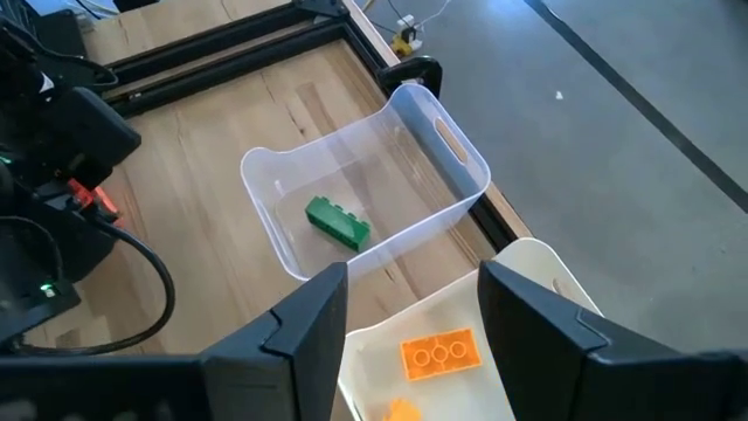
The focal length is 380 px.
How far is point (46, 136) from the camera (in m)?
0.30
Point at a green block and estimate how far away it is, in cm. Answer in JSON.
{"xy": [337, 222], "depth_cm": 36.2}
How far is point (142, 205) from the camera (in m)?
0.40
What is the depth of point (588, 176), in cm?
141.1
